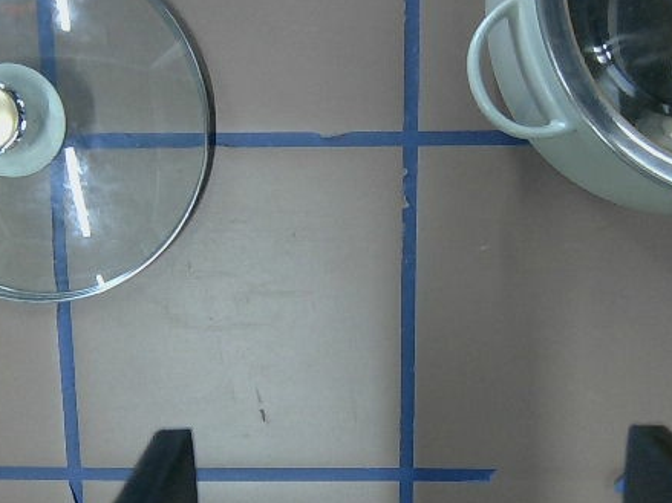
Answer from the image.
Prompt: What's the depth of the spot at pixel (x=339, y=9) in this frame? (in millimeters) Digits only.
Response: 470

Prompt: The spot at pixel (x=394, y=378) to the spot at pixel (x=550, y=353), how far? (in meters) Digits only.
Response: 0.110

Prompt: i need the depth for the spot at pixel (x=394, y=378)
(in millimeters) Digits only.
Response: 501

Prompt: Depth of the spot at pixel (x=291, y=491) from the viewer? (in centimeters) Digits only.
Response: 51.5

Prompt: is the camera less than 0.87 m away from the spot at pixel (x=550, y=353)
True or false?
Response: true

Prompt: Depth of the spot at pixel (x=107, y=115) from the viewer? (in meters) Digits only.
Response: 0.487

